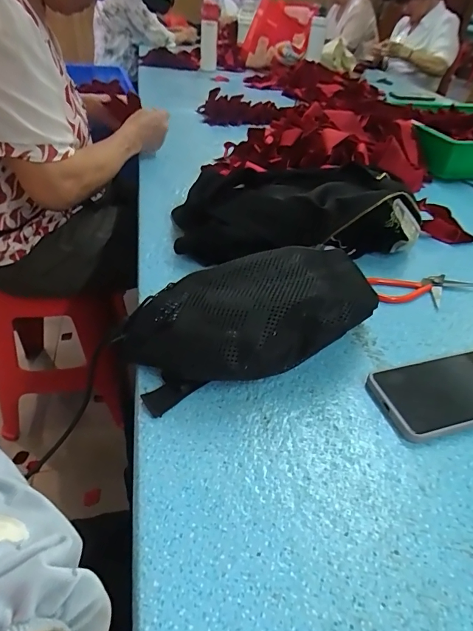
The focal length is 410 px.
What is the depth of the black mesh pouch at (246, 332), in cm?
39.7
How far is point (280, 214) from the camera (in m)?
0.55
